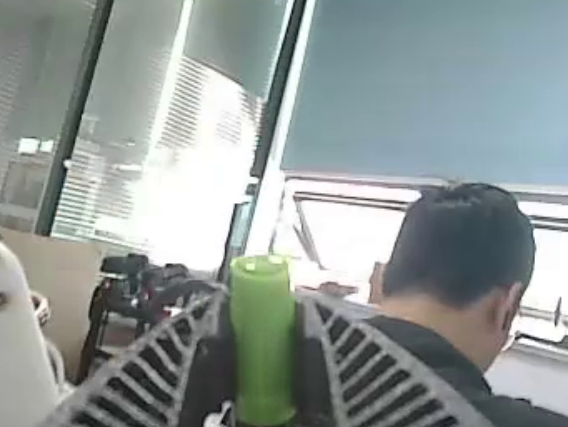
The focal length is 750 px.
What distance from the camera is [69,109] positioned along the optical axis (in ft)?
11.251

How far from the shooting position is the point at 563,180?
271.4 centimetres

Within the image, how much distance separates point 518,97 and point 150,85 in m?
1.748

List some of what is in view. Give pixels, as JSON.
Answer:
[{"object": "green marker", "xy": [260, 357]}]

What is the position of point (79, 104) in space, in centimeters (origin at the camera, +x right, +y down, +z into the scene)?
(-93.0, -49.7, 345.3)

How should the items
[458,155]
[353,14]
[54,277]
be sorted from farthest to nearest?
[353,14] → [458,155] → [54,277]

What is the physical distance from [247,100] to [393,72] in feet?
2.834

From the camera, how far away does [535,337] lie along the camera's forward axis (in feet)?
8.930

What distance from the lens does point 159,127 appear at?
3692mm

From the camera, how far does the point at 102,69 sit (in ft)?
11.651

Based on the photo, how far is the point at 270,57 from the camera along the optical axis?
3988mm

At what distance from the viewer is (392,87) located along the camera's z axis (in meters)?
3.412

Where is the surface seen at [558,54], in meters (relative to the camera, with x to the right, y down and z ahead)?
(1.049, -0.607, 2.830)

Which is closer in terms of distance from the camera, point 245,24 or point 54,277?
point 54,277

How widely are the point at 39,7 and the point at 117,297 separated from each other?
1617 millimetres

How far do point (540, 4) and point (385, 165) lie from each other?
0.930 metres

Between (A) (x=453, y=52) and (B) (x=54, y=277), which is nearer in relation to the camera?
(B) (x=54, y=277)

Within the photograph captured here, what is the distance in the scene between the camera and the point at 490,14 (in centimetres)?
310.6
